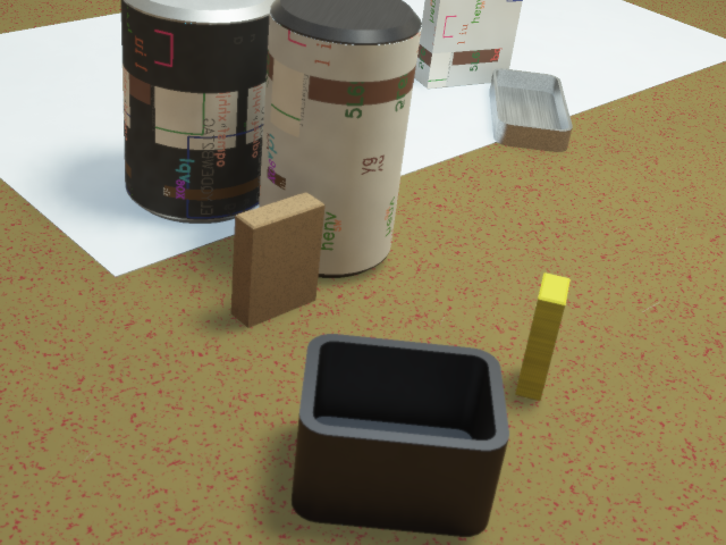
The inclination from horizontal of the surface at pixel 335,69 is 90 deg.
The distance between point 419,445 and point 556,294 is 10.0 cm.
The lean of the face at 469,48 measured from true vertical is 0 deg.
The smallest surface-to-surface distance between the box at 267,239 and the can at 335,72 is 0.7 cm.
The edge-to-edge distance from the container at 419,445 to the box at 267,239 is 6.3 cm.
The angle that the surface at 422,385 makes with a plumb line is 0 deg.
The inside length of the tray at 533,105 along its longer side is 8.8 cm.
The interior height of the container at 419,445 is 3.7 cm.
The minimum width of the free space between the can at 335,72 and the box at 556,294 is 9.0 cm.
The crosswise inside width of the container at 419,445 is 4.6 cm.
